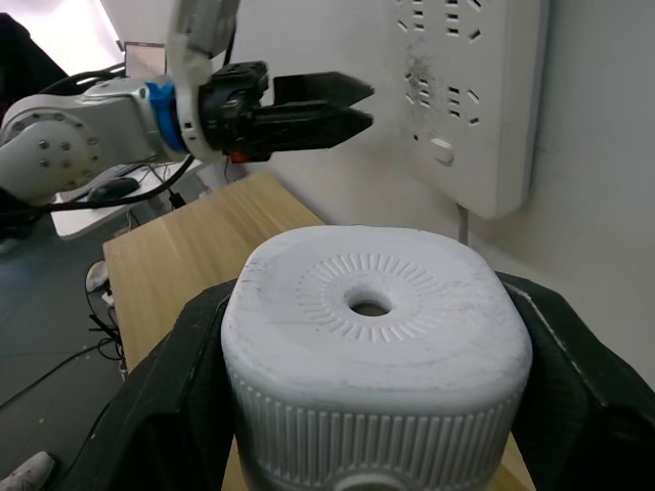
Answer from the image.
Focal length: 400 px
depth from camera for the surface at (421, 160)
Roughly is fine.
0.25 m.
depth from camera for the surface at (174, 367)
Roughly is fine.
0.06 m.
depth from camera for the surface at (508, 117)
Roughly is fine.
0.18 m.
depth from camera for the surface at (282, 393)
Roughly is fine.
0.06 m.
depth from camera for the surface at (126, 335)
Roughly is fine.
0.47 m.
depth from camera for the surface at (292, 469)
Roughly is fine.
0.06 m.
